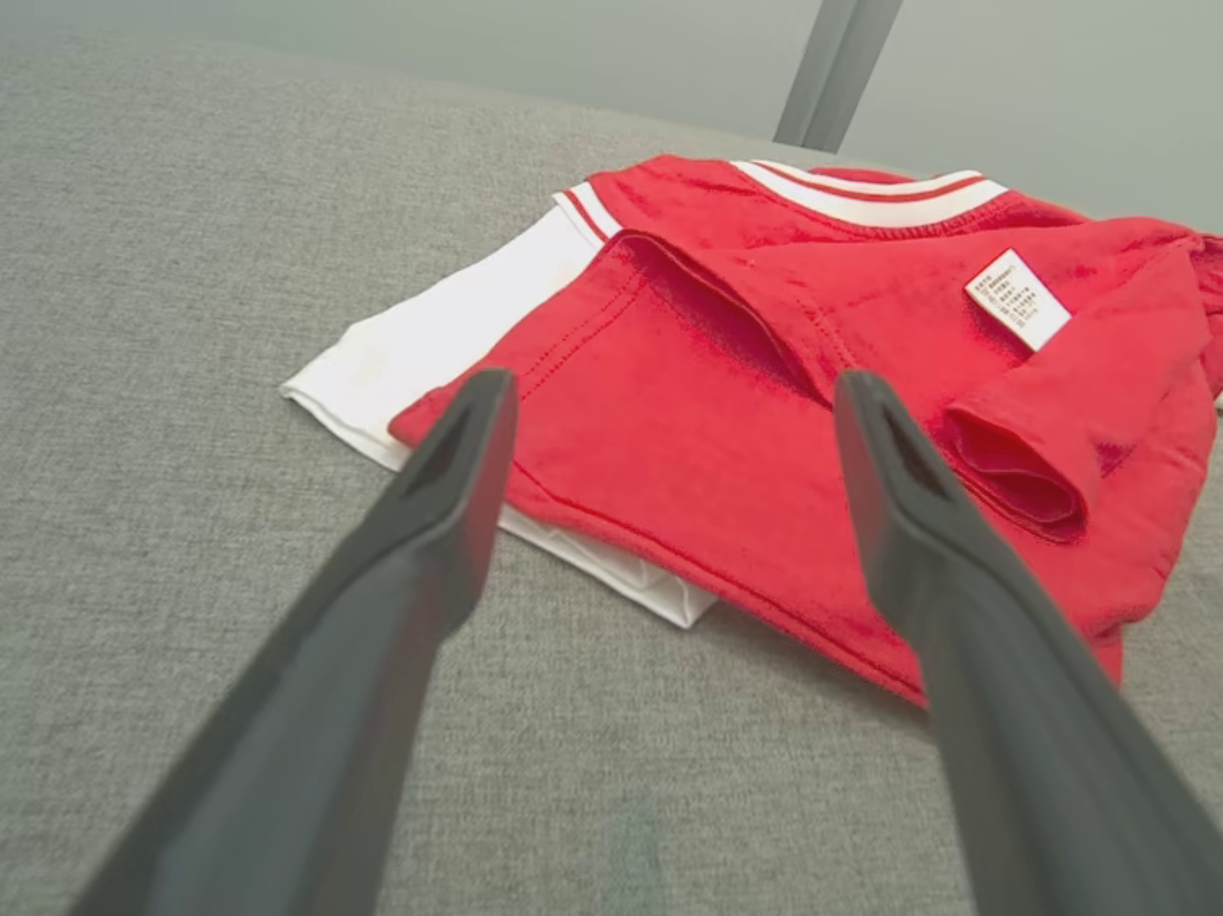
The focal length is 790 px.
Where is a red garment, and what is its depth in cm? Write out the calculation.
Position in the image: (776, 274)
Edges: (605, 244), (1186, 525)
Size in the image = sqrt((1186 - 605)^2 + (525 - 244)^2) = 645 px
Physical size: about 19.7 cm
Distance = focal length * physical size / size in the image = 790 * 19.7 / 645 = 24.1 cm
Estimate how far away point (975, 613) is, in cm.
7.1
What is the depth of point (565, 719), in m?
0.16
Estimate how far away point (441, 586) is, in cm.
8.0
